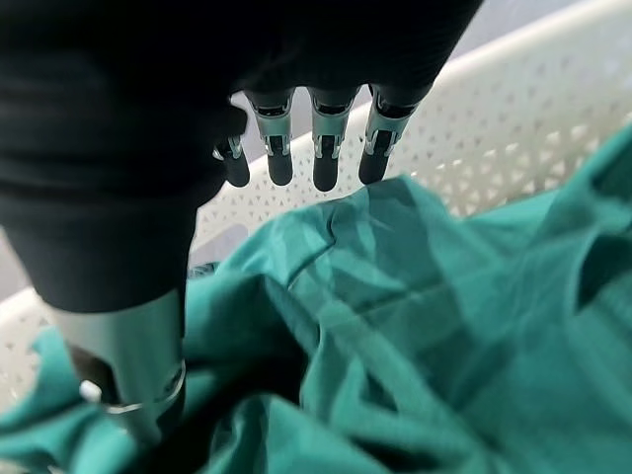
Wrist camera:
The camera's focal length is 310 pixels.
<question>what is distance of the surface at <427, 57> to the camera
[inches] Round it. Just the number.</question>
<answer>3</answer>
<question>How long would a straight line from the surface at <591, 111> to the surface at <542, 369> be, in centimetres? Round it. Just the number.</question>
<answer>17</answer>
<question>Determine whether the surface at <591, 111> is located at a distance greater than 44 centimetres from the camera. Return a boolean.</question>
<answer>False</answer>
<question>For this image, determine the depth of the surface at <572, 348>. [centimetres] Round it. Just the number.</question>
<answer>10</answer>
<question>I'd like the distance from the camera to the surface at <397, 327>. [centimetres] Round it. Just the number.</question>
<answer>12</answer>
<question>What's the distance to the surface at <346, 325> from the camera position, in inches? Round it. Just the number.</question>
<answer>5</answer>
